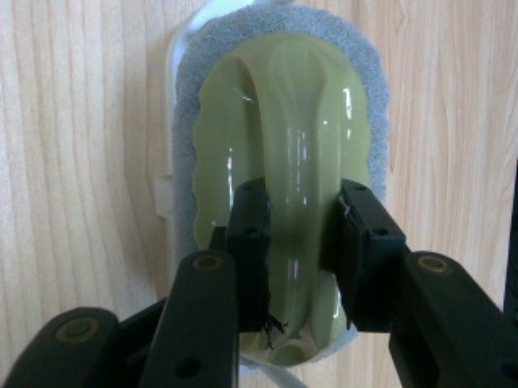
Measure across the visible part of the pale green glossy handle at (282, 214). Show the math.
True span ≈ 9.1 cm
Edge pixels: (282, 34), (282, 364)
Apparent span = 364 − 34 = 330 px
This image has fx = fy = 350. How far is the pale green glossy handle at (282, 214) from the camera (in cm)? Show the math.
Distance = focal length × true span ÷ apparent span = 350 × 9.1 ÷ 330 = 9.7 cm
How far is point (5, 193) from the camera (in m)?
0.128
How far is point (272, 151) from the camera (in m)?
0.091
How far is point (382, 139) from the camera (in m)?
0.140
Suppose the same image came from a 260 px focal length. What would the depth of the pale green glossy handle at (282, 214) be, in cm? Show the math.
Distance = focal length × true span ÷ apparent span = 260 × 9.1 ÷ 330 = 7.2 cm
